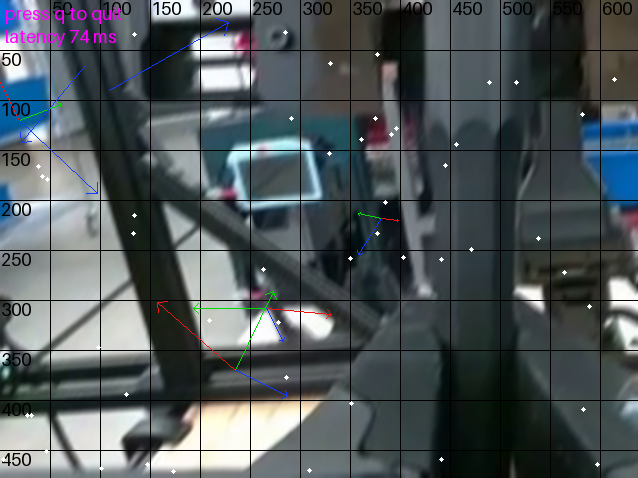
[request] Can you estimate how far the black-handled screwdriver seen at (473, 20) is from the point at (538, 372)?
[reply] 4.2 cm.
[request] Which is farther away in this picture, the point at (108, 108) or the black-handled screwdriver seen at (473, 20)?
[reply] The point at (108, 108).
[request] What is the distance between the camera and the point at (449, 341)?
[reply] 8.7 cm.
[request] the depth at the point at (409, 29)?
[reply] 17.4 cm.
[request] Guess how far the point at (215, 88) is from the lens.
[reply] 19.5 cm.
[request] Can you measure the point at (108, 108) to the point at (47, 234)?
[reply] 462.2 cm.
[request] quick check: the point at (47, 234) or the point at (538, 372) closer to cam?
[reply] The point at (538, 372).
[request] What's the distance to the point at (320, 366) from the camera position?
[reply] 67.2 cm.
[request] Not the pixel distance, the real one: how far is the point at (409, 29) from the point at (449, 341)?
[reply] 10.9 cm.
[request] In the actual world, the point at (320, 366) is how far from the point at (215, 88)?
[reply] 50.4 cm.
